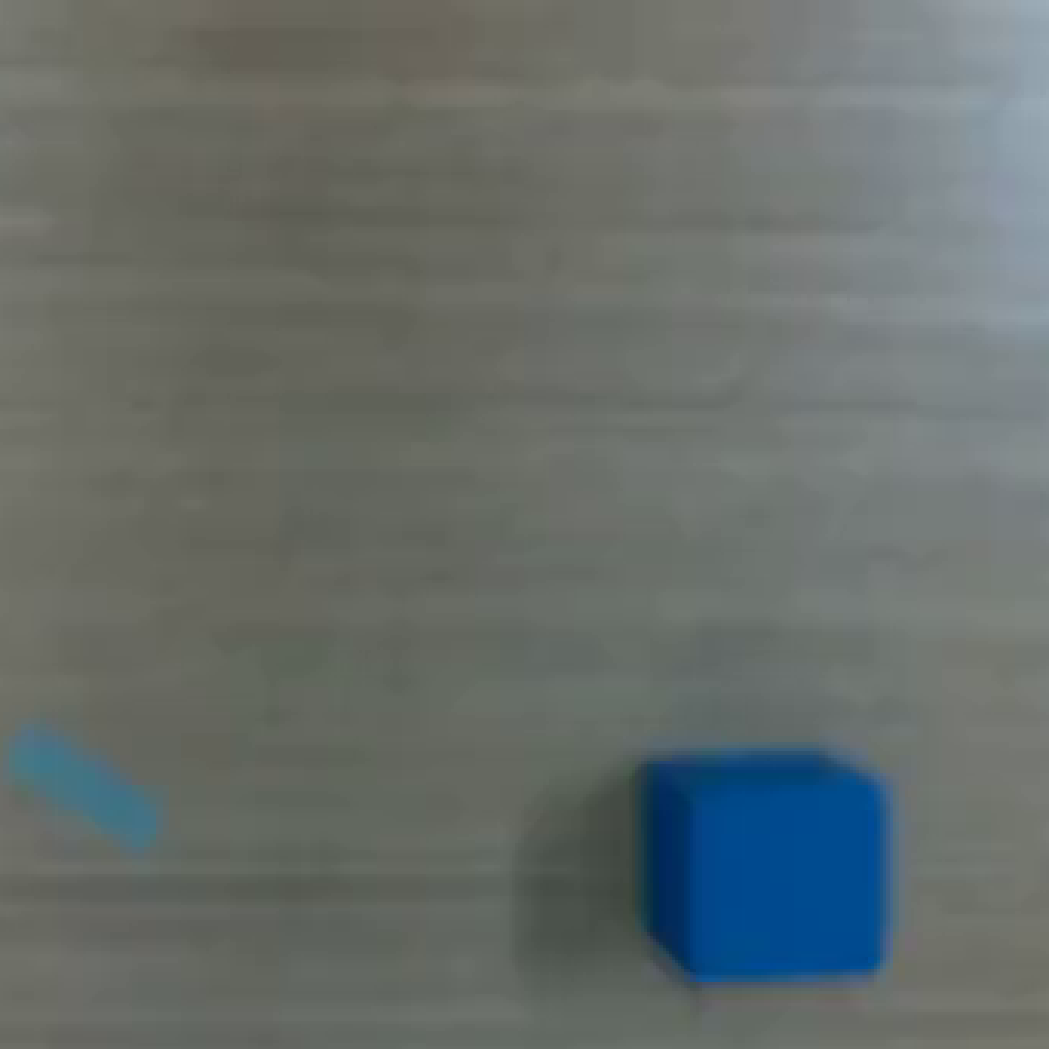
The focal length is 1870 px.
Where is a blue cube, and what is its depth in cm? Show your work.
Pixel: (759, 841)
Opposite edges: (645, 866), (887, 866)
Apparent size = 887 - 645 = 242 px
True size ~ 3.2 cm
Depth = focal length * true size / apparent size = 1870 * 3.2 / 242 = 24.7 cm
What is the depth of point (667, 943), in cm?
25.4
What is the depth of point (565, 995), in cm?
26.8
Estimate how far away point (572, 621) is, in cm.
25.9
